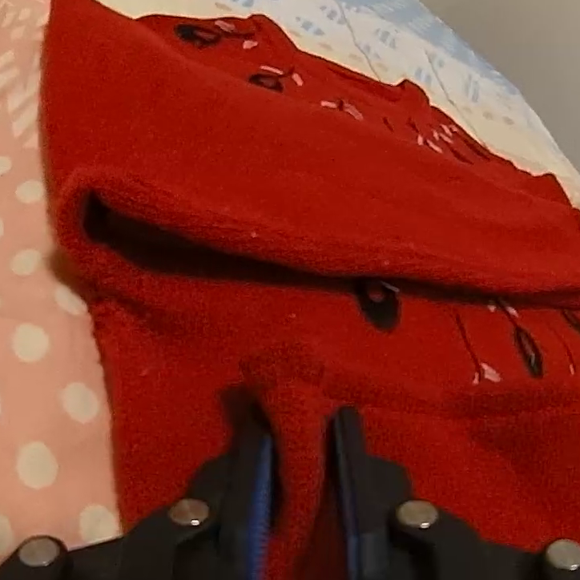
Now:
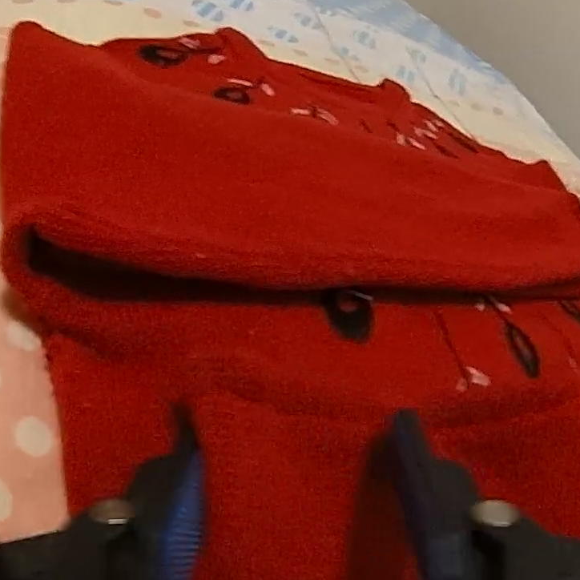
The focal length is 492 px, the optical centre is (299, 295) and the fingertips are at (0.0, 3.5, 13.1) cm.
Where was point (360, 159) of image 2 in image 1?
[391, 158]
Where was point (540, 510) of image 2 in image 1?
[544, 504]
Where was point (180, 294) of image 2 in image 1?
[227, 272]
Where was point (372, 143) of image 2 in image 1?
[399, 143]
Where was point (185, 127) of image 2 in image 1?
[231, 109]
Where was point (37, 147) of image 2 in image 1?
[89, 114]
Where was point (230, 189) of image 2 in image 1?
[275, 174]
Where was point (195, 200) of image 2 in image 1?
[245, 181]
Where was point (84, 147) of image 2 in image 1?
[137, 117]
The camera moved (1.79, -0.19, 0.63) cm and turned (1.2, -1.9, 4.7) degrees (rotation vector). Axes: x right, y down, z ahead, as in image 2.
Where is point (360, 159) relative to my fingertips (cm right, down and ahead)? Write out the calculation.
In image 1: (391, 158)
Lens distortion: small
With the camera's turn undone = (391, 158) rotated by (-1.2, 1.9, -4.7) degrees = (396, 160)
Parallax in x = 396 - 360 = 36 px
Pixels from centre = 396 - 299 = 97 px
Depth = (focal length * move right - pixels from centre * move ahead) / parallax = (492 * 1.79 - 97 * 0.63) / 36 = (880.68 - 61.11) / 36 = 819.57 / 36 = 22.8 cm
Right of the camera: about 3.0 cm
Down from the camera: about -6.5 cm
Offset = (right, down, depth) - fingertips = (3.0, -6.5, 22.8) - (0.0, 3.5, 13.1) = (3.0, -10.0, 9.7) cm
Would the fingertips close on that exact spot? no
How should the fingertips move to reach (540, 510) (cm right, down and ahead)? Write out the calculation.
In image 1: (544, 504)
Lens distortion: too large to triangulate
Depth: about 14.2 cm
Right of the camera: about 8.2 cm
Down from the camera: about 7.3 cm
Offset = (right, down, depth) - fingertips = (8.2, 7.3, 14.2) - (0.0, 3.5, 13.1) = (8.2, 3.8, 1.1) cm
Would the fingertips close on that exact spot? no
